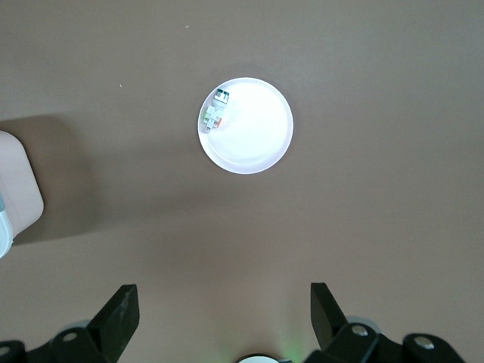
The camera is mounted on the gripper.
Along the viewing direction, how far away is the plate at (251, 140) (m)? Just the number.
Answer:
0.587
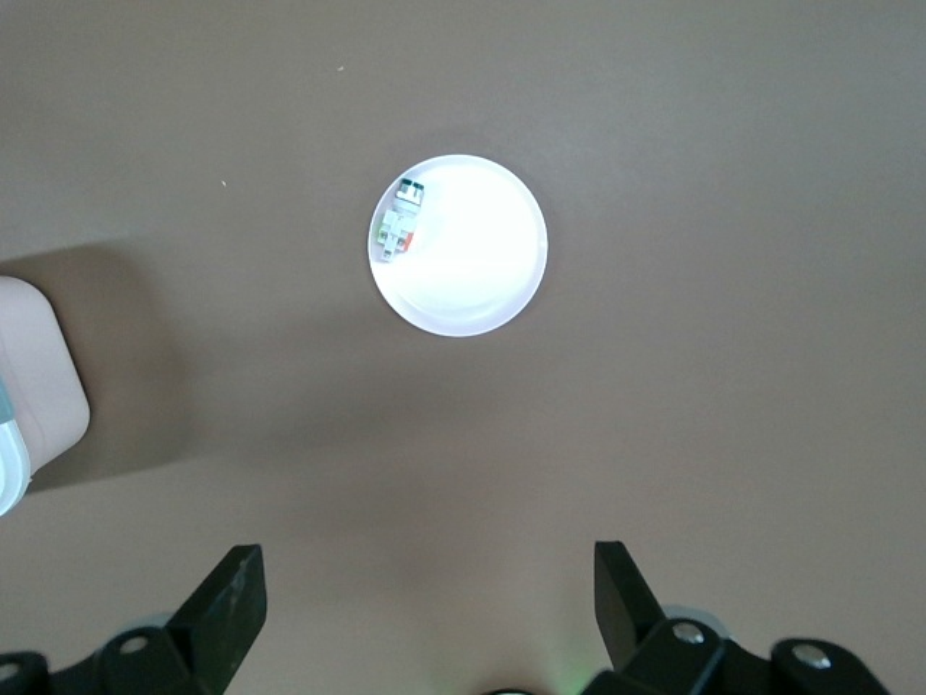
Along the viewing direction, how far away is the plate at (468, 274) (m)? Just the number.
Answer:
0.596
